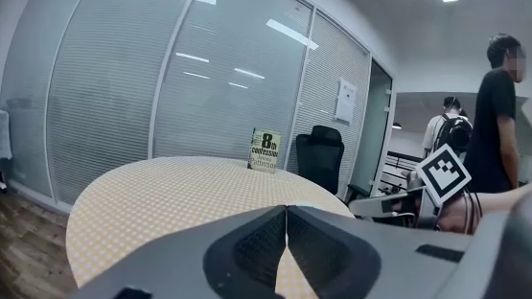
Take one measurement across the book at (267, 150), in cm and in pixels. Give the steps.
Actual size ~ 16.5 cm
Endpoints: (250, 148), (278, 152)
Size in the image = sqrt((278 - 250)**2 + (152 - 148)**2) = 28 px
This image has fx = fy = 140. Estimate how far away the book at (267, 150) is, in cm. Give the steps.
Depth = focal length * actual size / size in the image = 140 * 16.5 / 28 = 82.5 cm
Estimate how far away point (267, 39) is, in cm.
106.6
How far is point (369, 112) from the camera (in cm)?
240.1
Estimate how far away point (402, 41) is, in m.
1.996
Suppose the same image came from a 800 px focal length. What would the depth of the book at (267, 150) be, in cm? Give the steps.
Depth = focal length * actual size / size in the image = 800 * 16.5 / 28 = 471.4 cm
